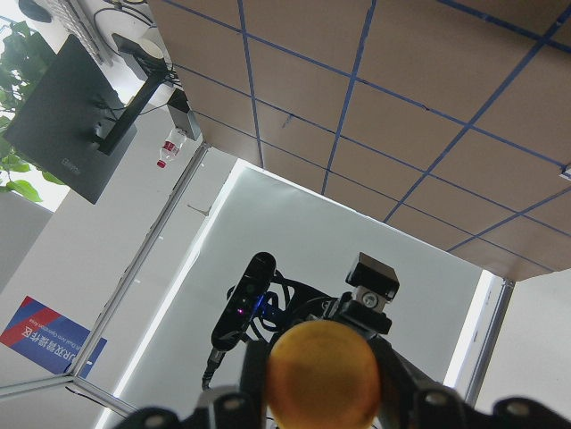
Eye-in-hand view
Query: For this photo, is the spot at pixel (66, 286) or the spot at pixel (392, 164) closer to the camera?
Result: spot at pixel (392, 164)
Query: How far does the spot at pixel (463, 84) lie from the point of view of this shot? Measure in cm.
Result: 69.9
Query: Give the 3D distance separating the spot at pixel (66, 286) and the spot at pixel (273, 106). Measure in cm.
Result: 193.1
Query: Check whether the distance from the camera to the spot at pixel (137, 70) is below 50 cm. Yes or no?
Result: No
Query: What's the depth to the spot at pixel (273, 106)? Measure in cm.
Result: 106.0
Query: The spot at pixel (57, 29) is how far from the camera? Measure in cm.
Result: 141.2
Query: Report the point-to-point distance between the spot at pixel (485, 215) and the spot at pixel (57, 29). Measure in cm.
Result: 149.2
